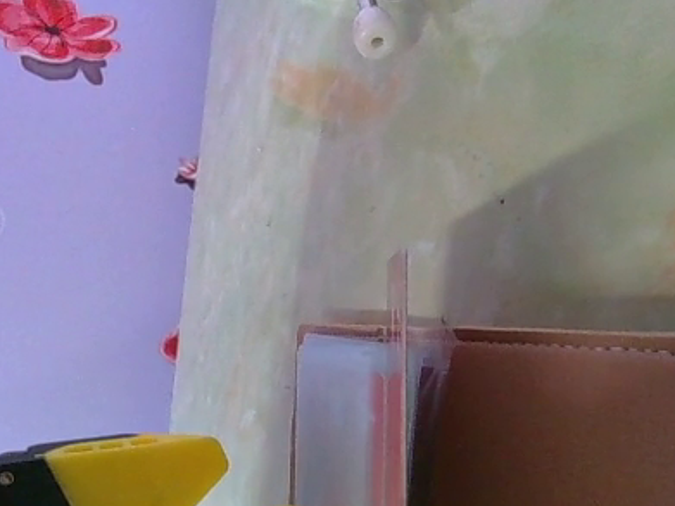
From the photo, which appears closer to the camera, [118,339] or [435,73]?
[435,73]

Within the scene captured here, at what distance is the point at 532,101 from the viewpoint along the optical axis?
0.125 meters

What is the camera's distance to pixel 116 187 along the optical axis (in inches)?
26.62

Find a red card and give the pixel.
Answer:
(399, 380)

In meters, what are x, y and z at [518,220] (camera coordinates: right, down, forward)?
(0.034, -0.006, 0.124)

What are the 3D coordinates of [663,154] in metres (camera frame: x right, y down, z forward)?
(0.046, -0.014, 0.092)

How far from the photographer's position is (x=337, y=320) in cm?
21.1

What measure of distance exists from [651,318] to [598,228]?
19mm

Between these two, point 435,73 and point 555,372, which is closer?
point 555,372

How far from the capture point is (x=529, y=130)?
4.92 inches

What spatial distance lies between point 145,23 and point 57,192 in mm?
194

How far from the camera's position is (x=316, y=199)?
0.827ft

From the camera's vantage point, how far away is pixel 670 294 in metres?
0.087

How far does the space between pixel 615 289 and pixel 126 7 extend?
702 mm

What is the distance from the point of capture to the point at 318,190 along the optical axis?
9.88 inches

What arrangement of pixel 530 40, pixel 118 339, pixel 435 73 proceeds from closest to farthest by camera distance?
pixel 530 40
pixel 435 73
pixel 118 339

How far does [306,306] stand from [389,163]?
0.077m

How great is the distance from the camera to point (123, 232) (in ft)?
2.208
